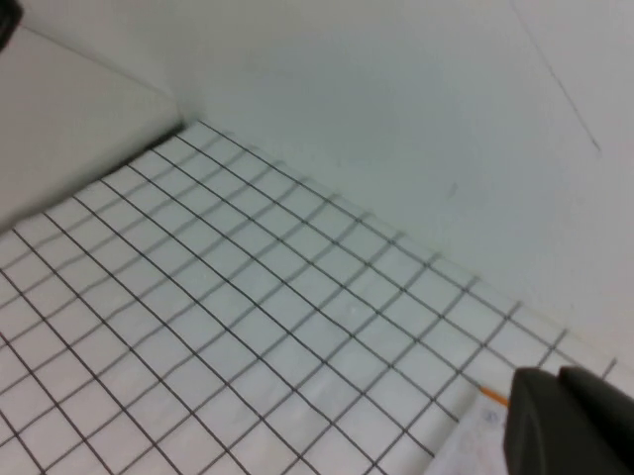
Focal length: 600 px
As far as I can tell, the surface at (521,42) is 433 millimeters from the camera.
The surface at (66,392) lies at roughly 555 millimeters from the camera.
From the viewpoint of this photo, the surface at (110,168) is 759 millimeters away.
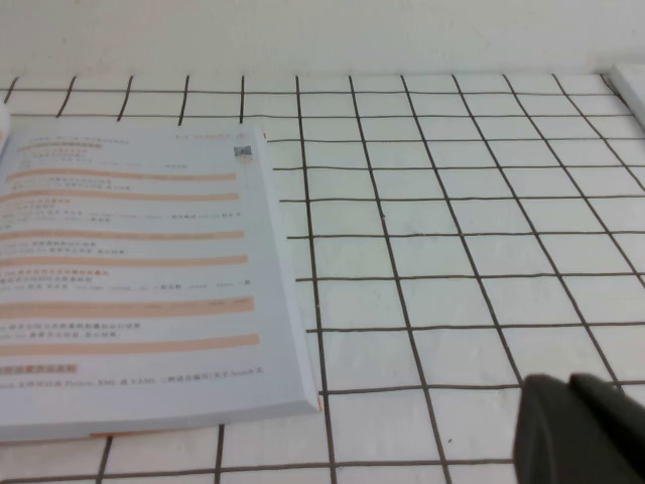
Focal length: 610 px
As far as I can tell, the surface at (294,118) is 508 millimeters from the camera.
The surface at (235,421) lies at roughly 288 millimeters from the camera.
From the viewpoint of this photo, the surface at (281,211) is 410 millimeters away.
